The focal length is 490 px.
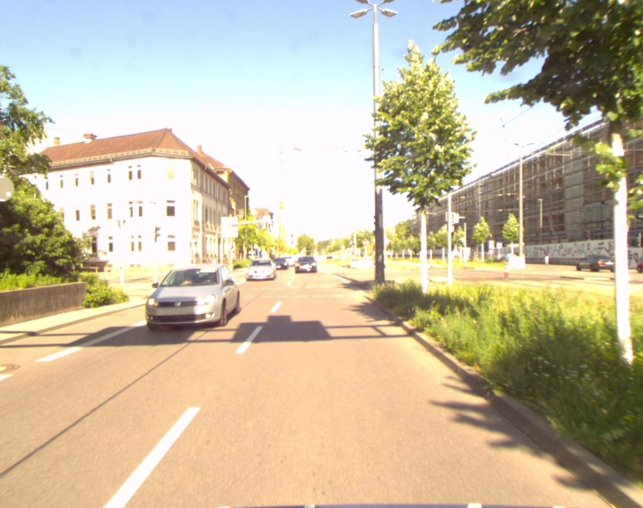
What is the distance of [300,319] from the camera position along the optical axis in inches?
503

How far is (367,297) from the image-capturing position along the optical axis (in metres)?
17.5

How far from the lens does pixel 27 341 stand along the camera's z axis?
34.2 feet

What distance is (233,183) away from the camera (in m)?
78.0

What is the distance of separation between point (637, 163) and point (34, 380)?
7504 cm

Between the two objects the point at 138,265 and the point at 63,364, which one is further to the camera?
the point at 138,265

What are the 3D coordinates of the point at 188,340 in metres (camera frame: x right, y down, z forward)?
(-2.78, 1.80, 10.03)

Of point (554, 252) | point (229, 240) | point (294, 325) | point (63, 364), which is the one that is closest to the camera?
point (63, 364)

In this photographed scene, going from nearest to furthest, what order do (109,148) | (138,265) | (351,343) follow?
(351,343) < (138,265) < (109,148)

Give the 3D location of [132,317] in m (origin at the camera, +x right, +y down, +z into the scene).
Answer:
(-5.66, 1.91, 14.39)

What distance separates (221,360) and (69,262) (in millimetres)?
9868

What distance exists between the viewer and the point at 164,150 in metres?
49.9

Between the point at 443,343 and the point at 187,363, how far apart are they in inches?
165

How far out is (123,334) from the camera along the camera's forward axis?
11.3m

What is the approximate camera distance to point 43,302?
12770mm

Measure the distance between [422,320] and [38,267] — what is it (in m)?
11.0

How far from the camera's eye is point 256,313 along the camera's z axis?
1461cm

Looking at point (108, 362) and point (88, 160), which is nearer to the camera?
point (108, 362)

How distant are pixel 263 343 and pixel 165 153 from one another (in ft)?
145

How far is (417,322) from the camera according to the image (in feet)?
30.6

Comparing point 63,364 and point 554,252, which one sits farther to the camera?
point 554,252

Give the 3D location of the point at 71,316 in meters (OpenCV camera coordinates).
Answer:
(-7.28, 1.82, 13.92)

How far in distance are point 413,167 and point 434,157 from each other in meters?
2.66
